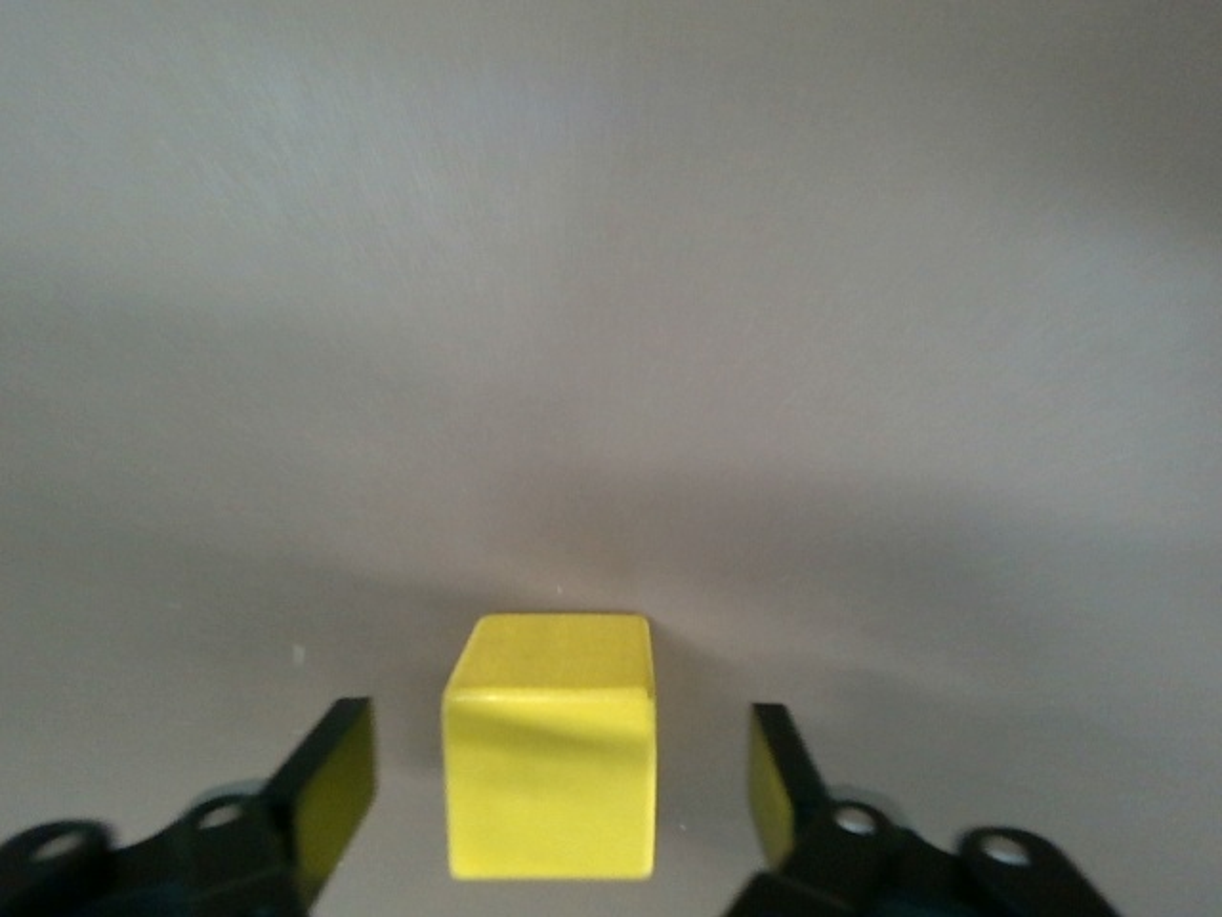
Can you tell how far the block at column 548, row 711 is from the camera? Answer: about 6.6 inches
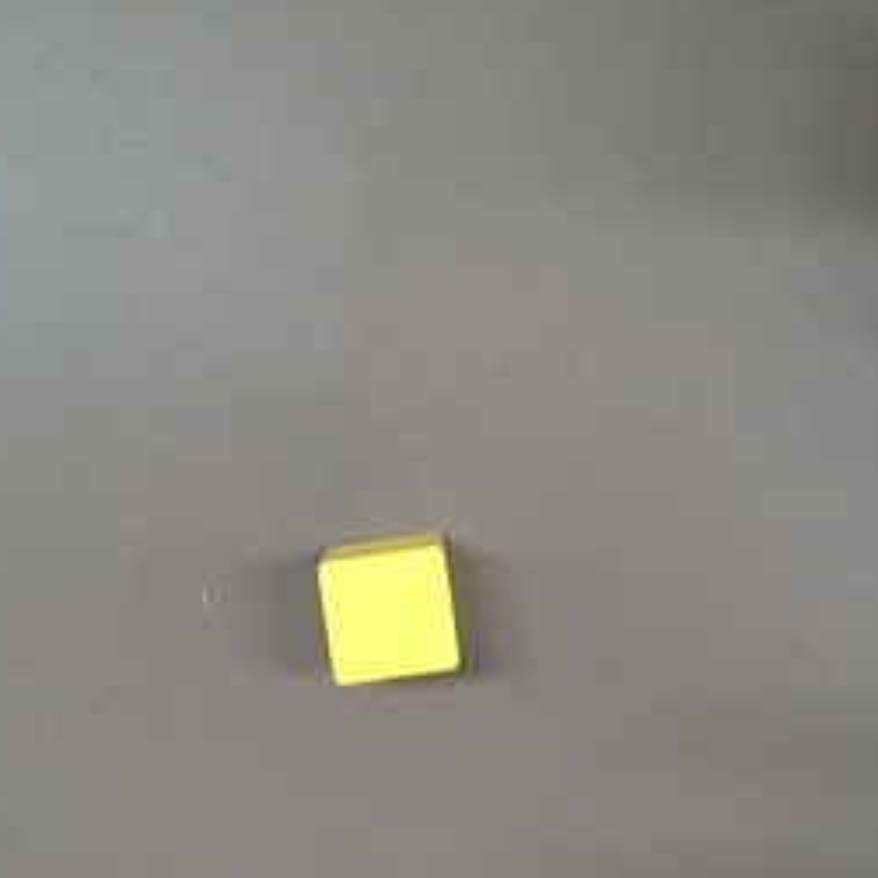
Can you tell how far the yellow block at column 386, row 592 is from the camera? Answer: about 20.5 inches
